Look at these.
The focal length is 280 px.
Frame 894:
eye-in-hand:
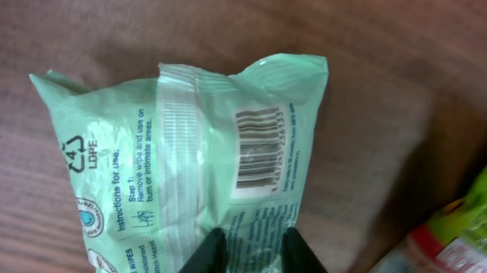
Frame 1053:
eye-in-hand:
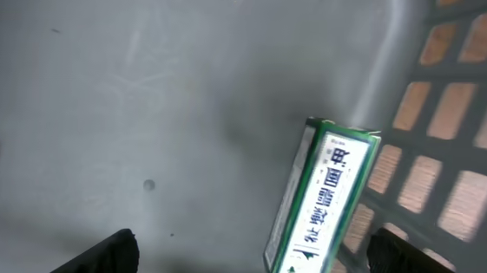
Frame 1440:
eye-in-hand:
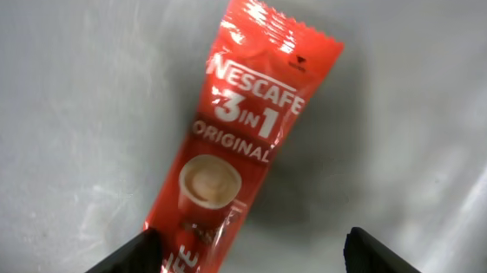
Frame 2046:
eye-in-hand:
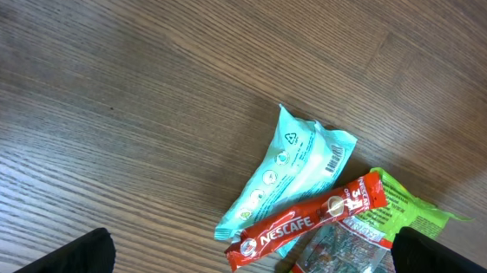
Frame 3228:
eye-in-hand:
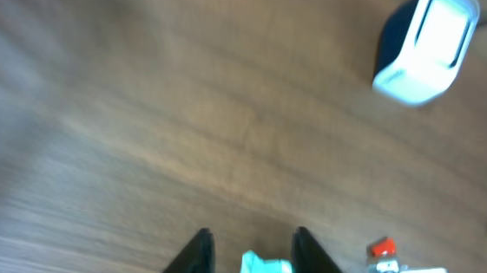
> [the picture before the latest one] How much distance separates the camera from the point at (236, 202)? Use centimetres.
23.4cm
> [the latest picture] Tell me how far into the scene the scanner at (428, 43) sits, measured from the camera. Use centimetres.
33.3cm
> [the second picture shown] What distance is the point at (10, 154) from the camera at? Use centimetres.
14.9cm
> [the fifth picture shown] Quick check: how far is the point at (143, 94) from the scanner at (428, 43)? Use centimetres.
33.4cm
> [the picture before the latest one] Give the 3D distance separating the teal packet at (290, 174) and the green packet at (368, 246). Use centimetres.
12.9cm
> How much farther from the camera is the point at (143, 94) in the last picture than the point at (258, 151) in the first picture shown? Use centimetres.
20.4cm
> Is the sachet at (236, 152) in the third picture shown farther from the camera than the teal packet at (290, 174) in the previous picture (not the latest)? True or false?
false
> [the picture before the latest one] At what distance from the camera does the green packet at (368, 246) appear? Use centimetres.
27.5cm
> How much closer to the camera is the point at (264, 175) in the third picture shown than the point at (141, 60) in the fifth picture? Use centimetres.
20.0cm
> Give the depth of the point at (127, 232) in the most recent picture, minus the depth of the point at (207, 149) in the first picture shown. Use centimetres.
17.0cm
